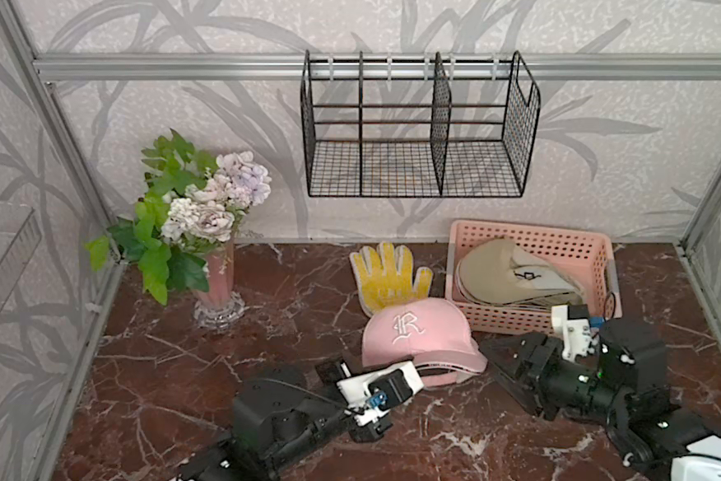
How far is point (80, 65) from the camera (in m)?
0.95
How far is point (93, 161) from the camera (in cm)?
110.9
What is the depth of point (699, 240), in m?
1.24
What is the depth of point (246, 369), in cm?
104.8
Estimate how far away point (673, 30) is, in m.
0.95
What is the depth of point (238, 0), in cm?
90.5
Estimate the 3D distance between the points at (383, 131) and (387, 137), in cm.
1.3
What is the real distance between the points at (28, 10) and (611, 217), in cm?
108.8
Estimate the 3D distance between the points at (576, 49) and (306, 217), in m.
0.58
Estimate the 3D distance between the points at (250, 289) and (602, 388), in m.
0.70
